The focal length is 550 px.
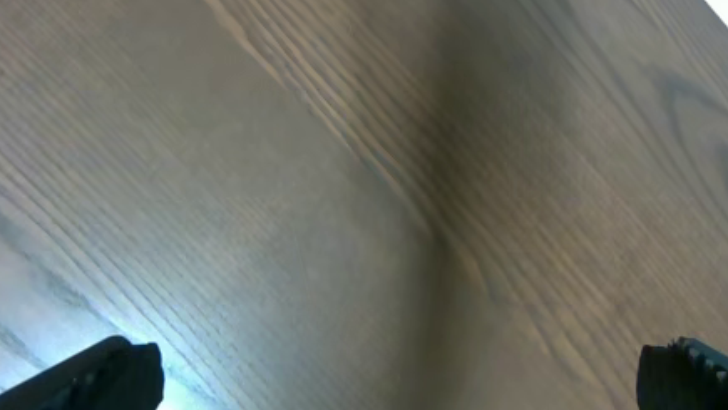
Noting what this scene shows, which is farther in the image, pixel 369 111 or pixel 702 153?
pixel 702 153

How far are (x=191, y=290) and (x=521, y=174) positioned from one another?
0.856 ft

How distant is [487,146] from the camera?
427 millimetres

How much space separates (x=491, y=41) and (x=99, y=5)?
0.291m

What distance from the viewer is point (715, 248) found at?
463 millimetres

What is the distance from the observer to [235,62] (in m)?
0.393

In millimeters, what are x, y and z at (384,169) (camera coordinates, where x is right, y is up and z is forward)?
(16, 27, 409)

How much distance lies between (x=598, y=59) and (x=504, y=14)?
0.094 m

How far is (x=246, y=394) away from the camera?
0.379m

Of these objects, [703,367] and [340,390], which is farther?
[340,390]

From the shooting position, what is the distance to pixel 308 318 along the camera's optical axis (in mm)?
390

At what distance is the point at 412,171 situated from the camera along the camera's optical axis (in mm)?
413

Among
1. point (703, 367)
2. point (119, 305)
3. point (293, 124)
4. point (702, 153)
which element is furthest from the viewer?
point (702, 153)

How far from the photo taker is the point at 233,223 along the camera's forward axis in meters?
0.385

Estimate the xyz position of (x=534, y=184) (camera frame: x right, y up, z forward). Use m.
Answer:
(0.139, 0.016, 0.433)

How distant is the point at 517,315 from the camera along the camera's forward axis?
421 millimetres

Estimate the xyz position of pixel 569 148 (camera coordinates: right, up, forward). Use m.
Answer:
(0.172, 0.048, 0.442)

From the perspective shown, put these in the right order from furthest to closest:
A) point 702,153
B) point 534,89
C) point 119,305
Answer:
point 702,153
point 534,89
point 119,305

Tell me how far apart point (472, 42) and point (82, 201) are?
1.009 feet

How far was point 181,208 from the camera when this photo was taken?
0.379 m

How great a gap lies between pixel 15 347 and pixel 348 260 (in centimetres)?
21.5

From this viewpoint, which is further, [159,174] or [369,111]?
[369,111]

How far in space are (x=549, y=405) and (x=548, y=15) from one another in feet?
1.049
